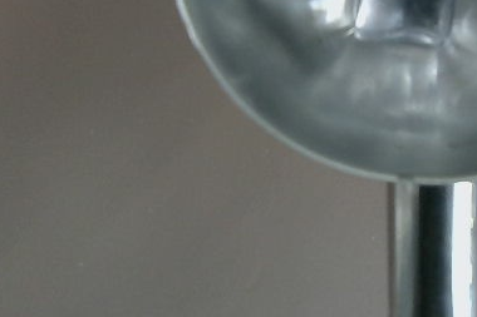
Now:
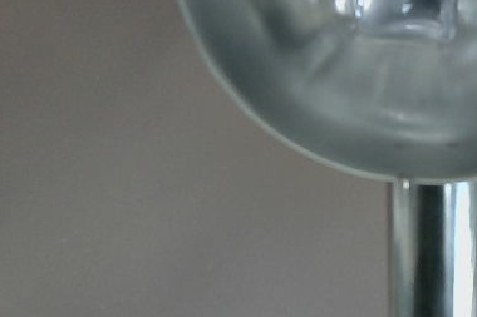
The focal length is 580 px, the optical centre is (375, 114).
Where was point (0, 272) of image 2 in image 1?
[4, 304]
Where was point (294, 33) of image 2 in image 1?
moved
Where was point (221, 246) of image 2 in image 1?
[268, 243]
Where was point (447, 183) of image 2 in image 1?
moved
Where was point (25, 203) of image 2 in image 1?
[45, 205]
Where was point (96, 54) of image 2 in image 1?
[140, 17]
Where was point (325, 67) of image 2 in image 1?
moved
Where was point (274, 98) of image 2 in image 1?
moved
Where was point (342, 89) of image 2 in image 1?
moved
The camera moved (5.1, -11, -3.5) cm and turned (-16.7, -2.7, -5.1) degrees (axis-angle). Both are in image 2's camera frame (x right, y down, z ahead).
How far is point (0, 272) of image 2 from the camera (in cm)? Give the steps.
Match in image 1: (4, 304)
Lens distortion: small
With the camera's turn undone = (4, 304) rotated by (16.7, 2.7, 5.1) degrees = (49, 96)
Disparity in y = 96 - 272 = -176 px
Pixels from centre = 96 - 114 = -18 px
Depth = (focal length * move down - pixels from centre * move ahead) / disparity = (580 * (-11) - (-18) * (-3.5)) / (-176) = (-6380 - 63) / (-176) = -6443 / (-176) = 36.6 cm
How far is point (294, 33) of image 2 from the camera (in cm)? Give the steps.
Match in image 1: it moved, so can't triangulate
Estimated depth ≈ 13.0 cm
